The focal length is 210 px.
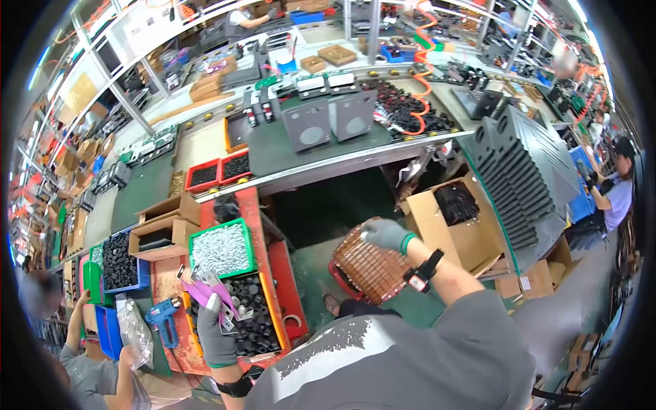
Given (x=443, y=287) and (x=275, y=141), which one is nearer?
(x=443, y=287)

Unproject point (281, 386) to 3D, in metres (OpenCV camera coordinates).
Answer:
(-0.061, 0.237, 0.191)

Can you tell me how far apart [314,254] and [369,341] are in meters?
1.14

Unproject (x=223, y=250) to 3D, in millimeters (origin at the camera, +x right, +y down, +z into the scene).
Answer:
(-326, 145, 587)

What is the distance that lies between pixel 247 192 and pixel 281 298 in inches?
21.93

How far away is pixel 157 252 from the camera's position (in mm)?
577

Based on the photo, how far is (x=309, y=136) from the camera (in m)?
0.73

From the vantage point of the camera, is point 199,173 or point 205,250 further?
point 199,173

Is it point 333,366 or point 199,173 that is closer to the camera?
point 333,366

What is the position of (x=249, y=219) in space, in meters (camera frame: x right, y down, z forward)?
(-0.280, 0.053, 0.708)

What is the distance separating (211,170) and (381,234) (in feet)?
2.66

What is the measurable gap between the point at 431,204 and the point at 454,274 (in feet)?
2.00

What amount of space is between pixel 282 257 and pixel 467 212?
98.4 cm

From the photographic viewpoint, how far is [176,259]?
2.136 ft

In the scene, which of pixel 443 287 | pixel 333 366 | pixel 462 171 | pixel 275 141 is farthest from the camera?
pixel 462 171

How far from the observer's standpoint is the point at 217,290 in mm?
308

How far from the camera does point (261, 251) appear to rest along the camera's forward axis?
673mm

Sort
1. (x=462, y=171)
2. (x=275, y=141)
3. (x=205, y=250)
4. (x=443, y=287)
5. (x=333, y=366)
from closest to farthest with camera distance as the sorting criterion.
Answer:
(x=333, y=366)
(x=443, y=287)
(x=205, y=250)
(x=275, y=141)
(x=462, y=171)

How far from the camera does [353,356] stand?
204 mm

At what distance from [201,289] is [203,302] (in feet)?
0.08

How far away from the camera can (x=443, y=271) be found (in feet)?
1.15

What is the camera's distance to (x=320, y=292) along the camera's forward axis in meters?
1.26

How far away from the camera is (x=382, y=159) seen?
0.82m
